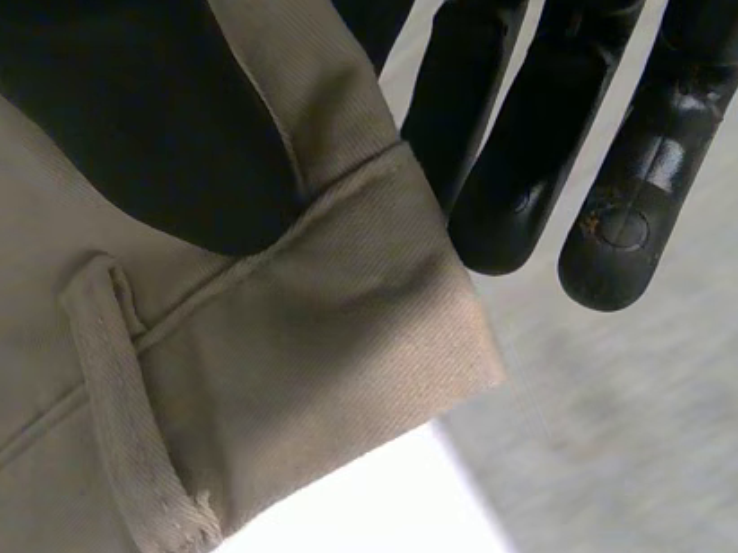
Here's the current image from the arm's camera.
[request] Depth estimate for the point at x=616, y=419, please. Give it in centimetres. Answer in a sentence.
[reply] The point at x=616, y=419 appears at a camera distance of 66.2cm.
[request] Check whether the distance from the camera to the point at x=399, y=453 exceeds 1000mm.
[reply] no
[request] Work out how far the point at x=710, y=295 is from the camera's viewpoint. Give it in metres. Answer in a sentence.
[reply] Measured from the camera, the point at x=710, y=295 is 0.613m away.
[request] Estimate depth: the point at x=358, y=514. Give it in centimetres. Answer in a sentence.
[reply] In camera coordinates, the point at x=358, y=514 has a depth of 59.0cm.
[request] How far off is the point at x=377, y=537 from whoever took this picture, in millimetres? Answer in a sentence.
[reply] In camera coordinates, the point at x=377, y=537 has a depth of 591mm.
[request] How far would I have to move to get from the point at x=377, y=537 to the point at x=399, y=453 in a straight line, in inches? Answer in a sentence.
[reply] Measured in 3D, the distance from the point at x=377, y=537 to the point at x=399, y=453 is 3.9in.
